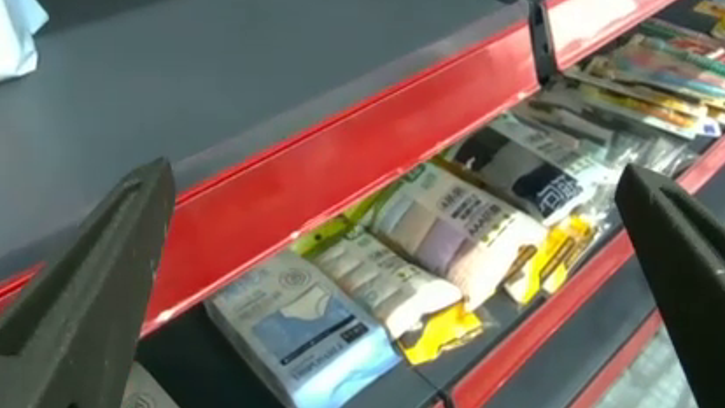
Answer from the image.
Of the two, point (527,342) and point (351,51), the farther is point (527,342).
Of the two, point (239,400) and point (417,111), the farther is point (239,400).
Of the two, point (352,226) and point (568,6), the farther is point (352,226).
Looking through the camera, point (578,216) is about 706mm away.
